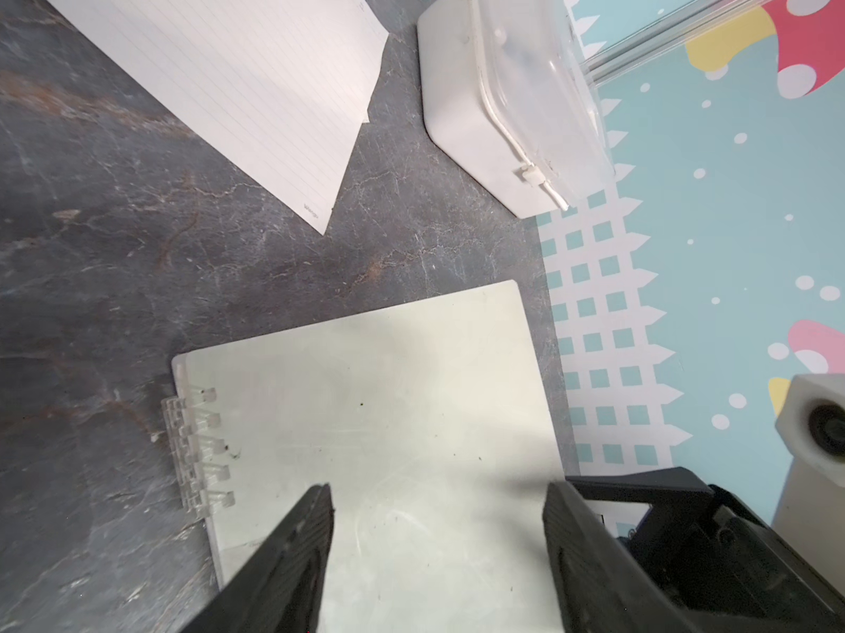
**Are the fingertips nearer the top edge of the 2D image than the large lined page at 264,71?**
no

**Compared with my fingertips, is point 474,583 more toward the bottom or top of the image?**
bottom

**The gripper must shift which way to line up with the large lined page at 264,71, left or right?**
left

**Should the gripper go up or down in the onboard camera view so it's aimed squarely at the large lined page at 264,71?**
up

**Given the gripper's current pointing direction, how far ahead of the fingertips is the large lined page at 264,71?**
roughly 174 millimetres

